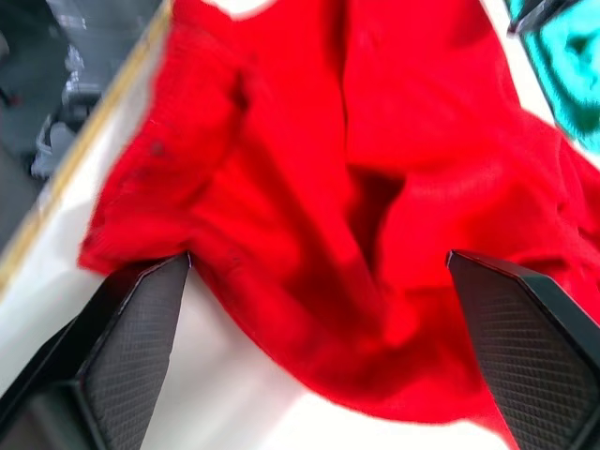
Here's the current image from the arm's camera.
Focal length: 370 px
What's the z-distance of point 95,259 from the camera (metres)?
0.081 m
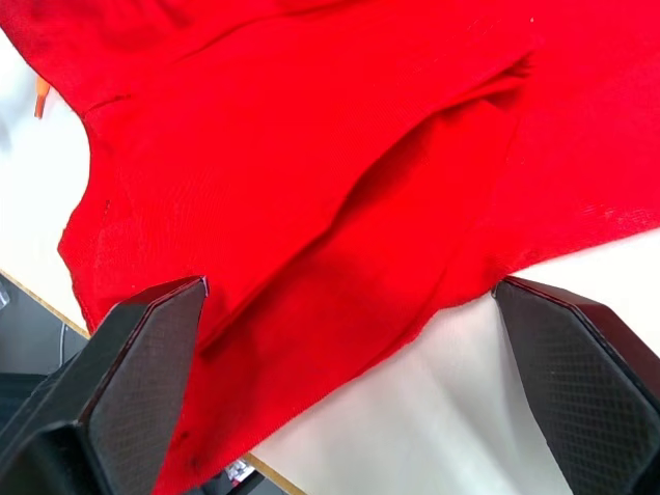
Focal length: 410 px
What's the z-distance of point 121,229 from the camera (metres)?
0.128 m
